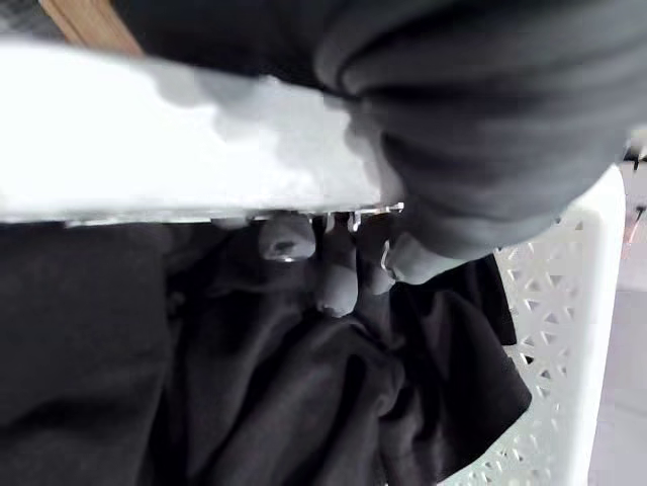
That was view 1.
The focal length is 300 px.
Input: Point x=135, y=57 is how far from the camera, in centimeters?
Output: Depth: 4.8 cm.
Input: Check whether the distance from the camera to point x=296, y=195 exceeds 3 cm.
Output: Yep
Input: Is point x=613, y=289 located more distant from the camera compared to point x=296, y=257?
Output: Yep
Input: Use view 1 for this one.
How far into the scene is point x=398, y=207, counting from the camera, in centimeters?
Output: Close to 7.8 cm.
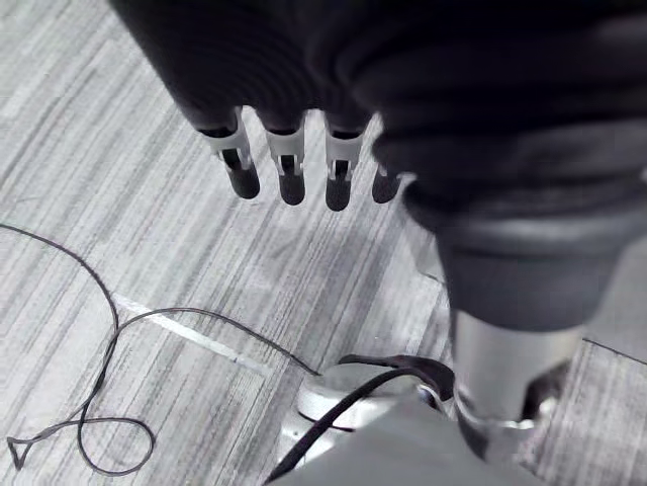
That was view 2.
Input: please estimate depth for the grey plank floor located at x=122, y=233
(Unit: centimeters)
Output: Estimated at 54.6 cm.
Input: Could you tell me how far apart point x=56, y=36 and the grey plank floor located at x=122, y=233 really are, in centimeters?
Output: roughly 47.3 cm
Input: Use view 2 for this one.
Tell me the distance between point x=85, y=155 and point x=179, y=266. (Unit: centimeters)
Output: The distance is about 29.0 cm.
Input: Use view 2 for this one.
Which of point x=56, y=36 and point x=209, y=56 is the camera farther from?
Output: Point x=56, y=36 is the farther one.
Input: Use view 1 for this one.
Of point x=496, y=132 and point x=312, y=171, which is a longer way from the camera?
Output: Point x=312, y=171 is the more distant one.
